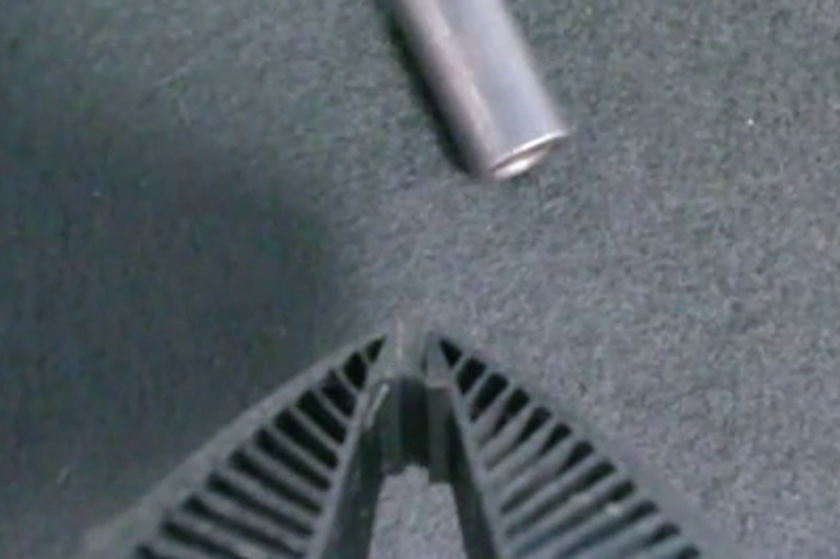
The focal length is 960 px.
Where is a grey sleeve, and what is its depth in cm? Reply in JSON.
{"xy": [478, 91], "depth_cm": 14.3}
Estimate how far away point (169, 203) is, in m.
0.144
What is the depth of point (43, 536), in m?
0.133
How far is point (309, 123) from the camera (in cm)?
15.0
